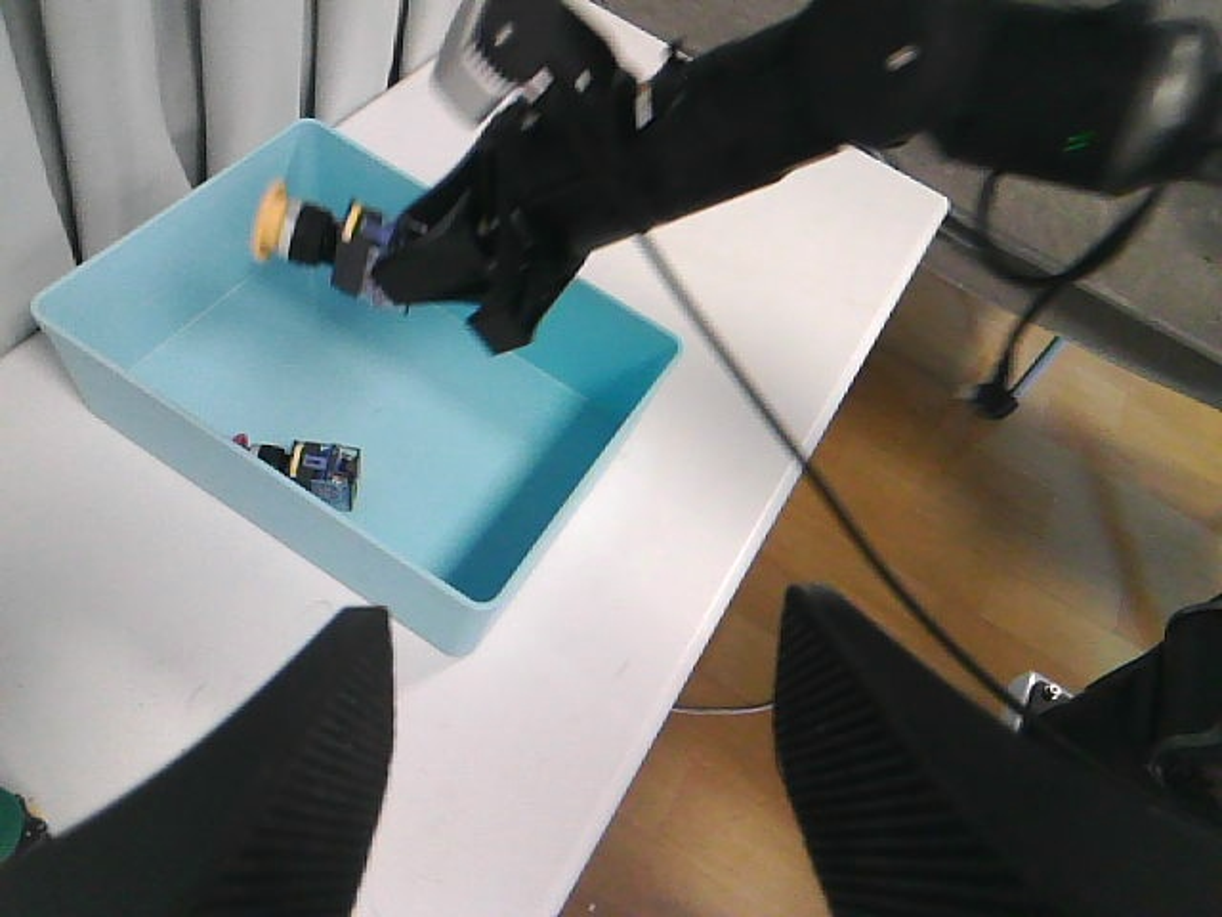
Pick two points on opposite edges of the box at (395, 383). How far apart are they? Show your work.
Real size: about 31.6 cm
Edge pixels: (154, 220), (573, 503)
Apparent size = sqrt((573 - 154)^2 + (503 - 220)^2) = 506 px
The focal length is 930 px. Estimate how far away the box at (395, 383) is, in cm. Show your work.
Distance = focal length * real size / apparent size = 930 * 31.6 / 506 = 58.1 cm
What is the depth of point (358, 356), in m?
0.667
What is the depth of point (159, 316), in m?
0.617
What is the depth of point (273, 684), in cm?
8.3
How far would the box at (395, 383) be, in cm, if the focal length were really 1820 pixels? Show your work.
Distance = focal length * real size / apparent size = 1820 * 31.6 / 506 = 113.7 cm
